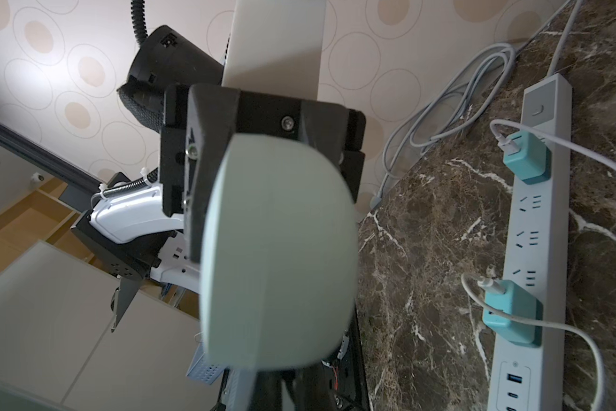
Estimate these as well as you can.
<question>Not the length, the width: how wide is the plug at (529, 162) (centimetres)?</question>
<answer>4.7 cm.</answer>
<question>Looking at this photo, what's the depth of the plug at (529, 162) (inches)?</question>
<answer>13.2 in.</answer>
